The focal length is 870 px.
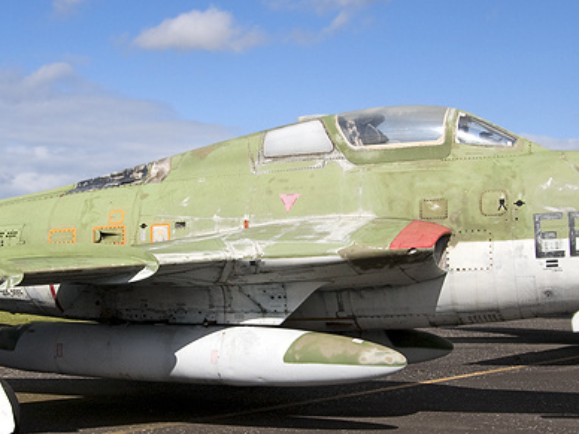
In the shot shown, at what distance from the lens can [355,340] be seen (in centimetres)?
823

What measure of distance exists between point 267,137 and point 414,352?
111 inches

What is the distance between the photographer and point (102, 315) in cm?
960

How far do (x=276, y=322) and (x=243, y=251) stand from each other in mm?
973

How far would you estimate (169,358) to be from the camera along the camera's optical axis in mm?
8533

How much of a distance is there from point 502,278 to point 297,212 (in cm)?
209

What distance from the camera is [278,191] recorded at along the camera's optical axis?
9154 millimetres

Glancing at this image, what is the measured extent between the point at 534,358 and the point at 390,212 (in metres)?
7.80

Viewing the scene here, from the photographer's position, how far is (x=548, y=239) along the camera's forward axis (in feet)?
27.2

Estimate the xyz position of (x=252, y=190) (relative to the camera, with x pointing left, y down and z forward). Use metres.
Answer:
(0.40, -0.28, 9.27)

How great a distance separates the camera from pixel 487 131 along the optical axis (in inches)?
351

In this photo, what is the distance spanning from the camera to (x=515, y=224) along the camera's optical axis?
8400 millimetres

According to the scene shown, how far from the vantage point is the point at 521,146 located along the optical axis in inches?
345

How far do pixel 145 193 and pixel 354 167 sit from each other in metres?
2.42

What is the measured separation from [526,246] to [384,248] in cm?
144

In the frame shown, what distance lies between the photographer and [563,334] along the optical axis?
19.7 meters

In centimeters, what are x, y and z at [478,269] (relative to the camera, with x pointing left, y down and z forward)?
(-179, 51, 848)

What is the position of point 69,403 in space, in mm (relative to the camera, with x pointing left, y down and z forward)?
(2704, 2289, 10442)
